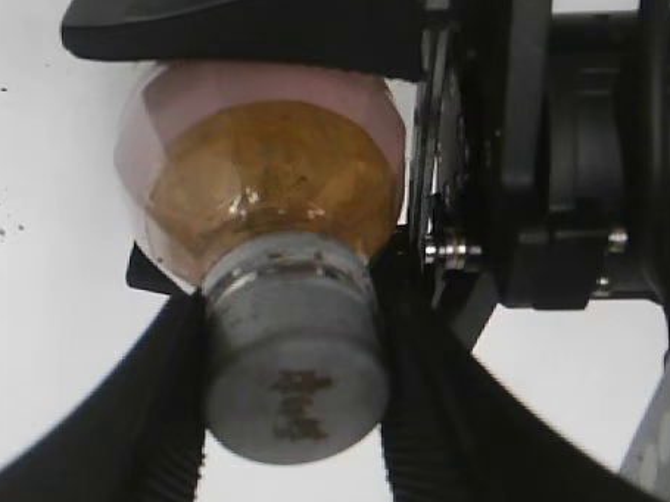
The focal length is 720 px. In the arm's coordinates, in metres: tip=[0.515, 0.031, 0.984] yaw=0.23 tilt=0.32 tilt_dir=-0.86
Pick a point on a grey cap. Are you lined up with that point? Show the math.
Grey cap: pixel (296, 376)
Spot straight below the gripper: (298, 356)
Error right in the image ~ -0.002 m
Error up in the image ~ 0.013 m (measured parallel to the ground, though from here the point appears below the landing spot)
Image right, in the arm's axes = (cos(yaw), sin(yaw)) = (cos(0.23), sin(0.23)) = (0.974, 0.228)
Image up, in the arm's axes = (-sin(yaw), cos(yaw)) = (-0.228, 0.974)
Move = error right * image right + error up * image up = -0.002 * (0.974, 0.228) + 0.013 * (-0.228, 0.974) = (-0.005, 0.012) m
New position = tip + move = (0.515, 0.031) + (-0.005, 0.012) = (0.510, 0.043) m
Length of the move = sqrt((-0.005)**2 + 0.012**2) = 0.013 m
Lined up (within 0.02 m)? 0.013 < 0.02, so yes
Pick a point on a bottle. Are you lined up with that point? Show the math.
Bottle: pixel (261, 170)
Spot straight below the gripper: (298, 356)
Error right in the image ~ -0.002 m
Error up in the image ~ 0.018 m
Image right, in the arm's axes = (cos(yaw), sin(yaw)) = (cos(0.23), sin(0.23)) = (0.974, 0.228)
Image up, in the arm's axes = (-sin(yaw), cos(yaw)) = (-0.228, 0.974)
Move = error right * image right + error up * image up = -0.002 * (0.974, 0.228) + 0.018 * (-0.228, 0.974) = (-0.006, 0.017) m
New position = tip + move = (0.515, 0.031) + (-0.006, 0.017) = (0.509, 0.048) m
Length of the move = sqrt((-0.006)**2 + 0.017**2) = 0.018 m
Lined up (within 0.02 m)? 0.018 < 0.02, so yes
